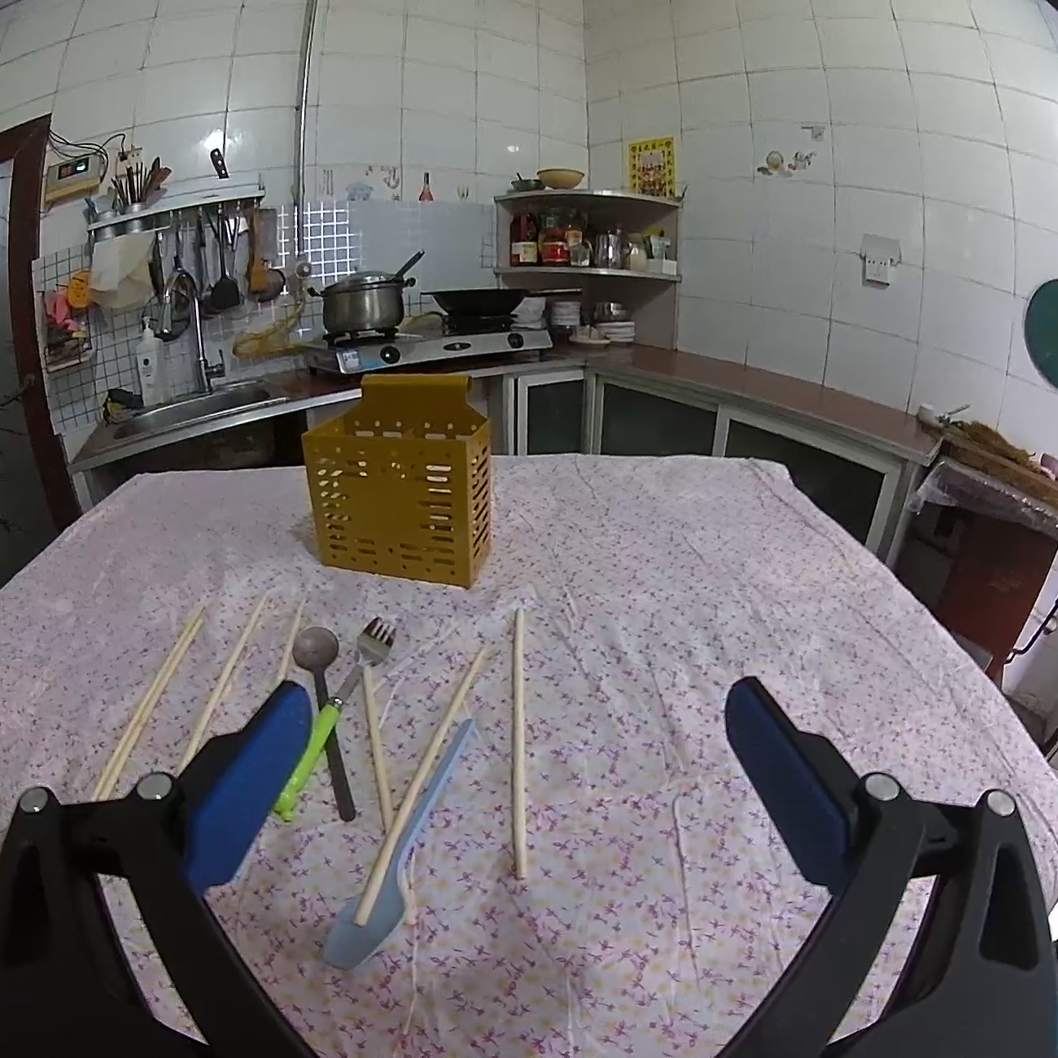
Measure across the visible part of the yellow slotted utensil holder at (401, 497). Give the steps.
Real span ≈ 18.8 cm
Edges: (397, 374), (397, 578)
Span in the image = 578 - 374 = 204 px
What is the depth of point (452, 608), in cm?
40.6
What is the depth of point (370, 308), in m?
1.264
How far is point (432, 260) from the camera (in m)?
1.699
